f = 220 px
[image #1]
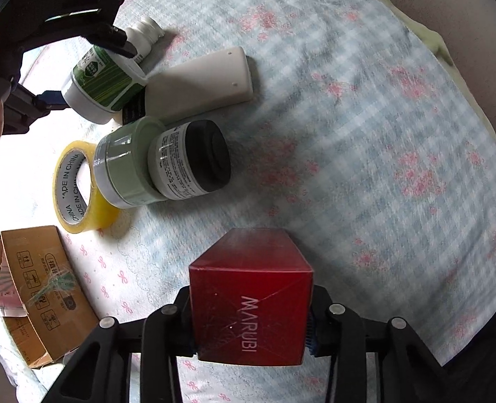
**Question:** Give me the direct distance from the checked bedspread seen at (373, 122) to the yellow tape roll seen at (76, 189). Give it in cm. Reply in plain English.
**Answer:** About 24.4 cm apart.

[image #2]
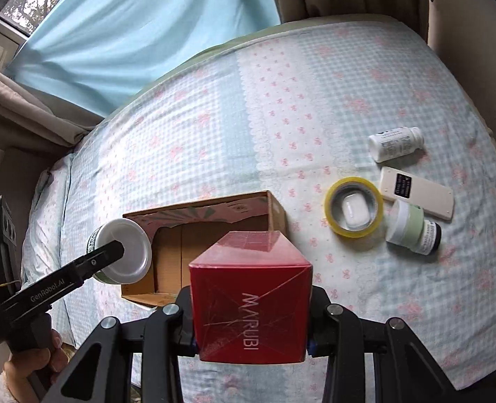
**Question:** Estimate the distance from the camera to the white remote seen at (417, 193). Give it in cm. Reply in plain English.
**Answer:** Approximately 27.5 cm.

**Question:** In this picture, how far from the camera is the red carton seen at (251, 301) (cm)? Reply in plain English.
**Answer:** It's about 6.5 cm away.

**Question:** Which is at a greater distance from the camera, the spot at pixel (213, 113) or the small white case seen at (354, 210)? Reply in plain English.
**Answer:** My answer is the spot at pixel (213, 113).

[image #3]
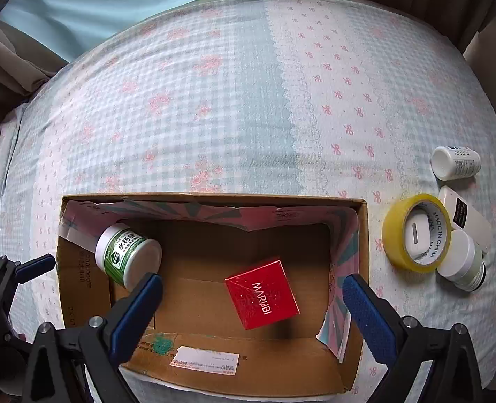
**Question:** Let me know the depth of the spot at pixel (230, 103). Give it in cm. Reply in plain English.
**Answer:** It's about 28.2 cm away.

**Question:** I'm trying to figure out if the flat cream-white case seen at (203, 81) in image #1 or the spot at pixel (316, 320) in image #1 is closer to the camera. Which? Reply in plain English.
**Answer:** The spot at pixel (316, 320) in image #1, by the look of it.

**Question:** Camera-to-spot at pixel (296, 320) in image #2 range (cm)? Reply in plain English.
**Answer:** It's 6.4 cm away.

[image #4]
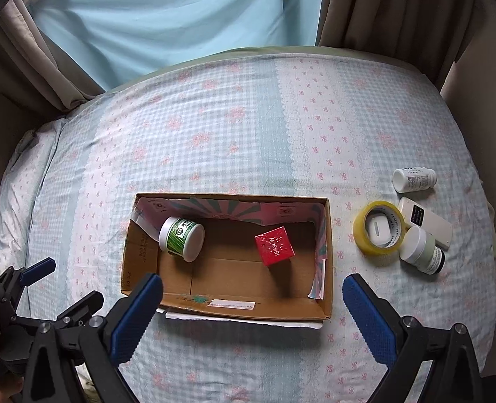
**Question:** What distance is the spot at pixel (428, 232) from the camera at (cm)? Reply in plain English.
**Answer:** That's 31.0 cm.

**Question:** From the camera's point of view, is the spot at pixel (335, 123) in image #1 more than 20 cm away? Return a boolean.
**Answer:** false

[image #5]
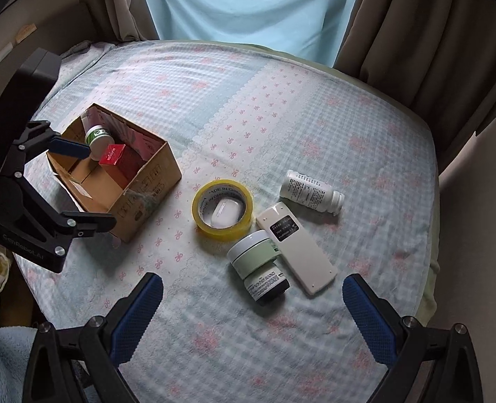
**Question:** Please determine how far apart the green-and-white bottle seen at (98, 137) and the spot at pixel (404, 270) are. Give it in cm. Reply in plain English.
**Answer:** That's roughly 67.4 cm.

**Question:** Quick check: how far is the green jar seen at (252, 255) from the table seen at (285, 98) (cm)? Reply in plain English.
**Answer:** roughly 41.5 cm

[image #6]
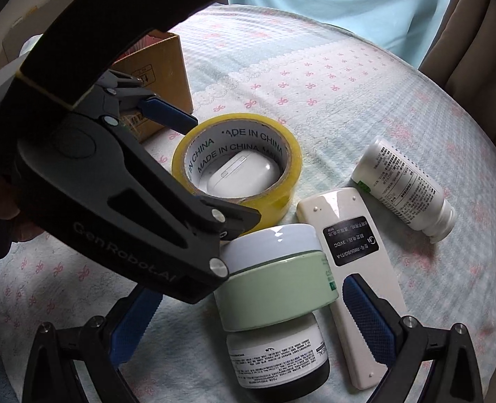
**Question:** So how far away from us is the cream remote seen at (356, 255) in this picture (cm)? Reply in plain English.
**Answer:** Close to 13.1 cm.

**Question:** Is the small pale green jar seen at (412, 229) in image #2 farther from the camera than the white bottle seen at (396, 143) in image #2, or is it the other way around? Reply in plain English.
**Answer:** The white bottle is deeper.

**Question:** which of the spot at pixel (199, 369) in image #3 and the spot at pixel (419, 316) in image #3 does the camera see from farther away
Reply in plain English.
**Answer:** The spot at pixel (419, 316) in image #3 is the farther one.

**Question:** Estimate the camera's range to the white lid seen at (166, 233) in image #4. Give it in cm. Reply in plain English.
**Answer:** Roughly 33.3 cm from the viewpoint.

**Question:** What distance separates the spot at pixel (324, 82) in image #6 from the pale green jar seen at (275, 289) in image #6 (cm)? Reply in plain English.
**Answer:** Just about 29.4 cm.

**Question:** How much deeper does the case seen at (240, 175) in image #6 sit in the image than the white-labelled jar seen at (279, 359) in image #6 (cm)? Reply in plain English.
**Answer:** Looks like 8.8 cm.

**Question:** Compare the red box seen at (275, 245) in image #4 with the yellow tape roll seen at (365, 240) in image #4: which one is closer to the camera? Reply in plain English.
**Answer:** The red box is closest.

